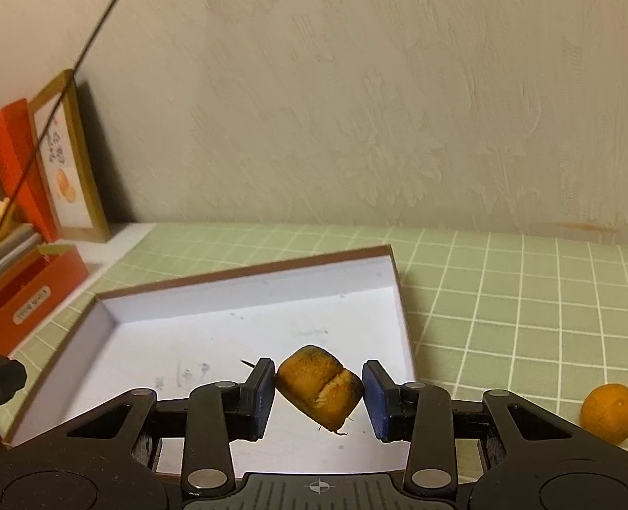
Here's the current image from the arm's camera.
Operator: Is the point at <344, 111> more remote from the camera than the point at <96, 153>? Return a boolean.
Robot: False
Operator: What's the depth to the point at <11, 128>?
Robot: 642 millimeters
Operator: depth from camera for the point at <42, 207>
Robot: 742 millimeters
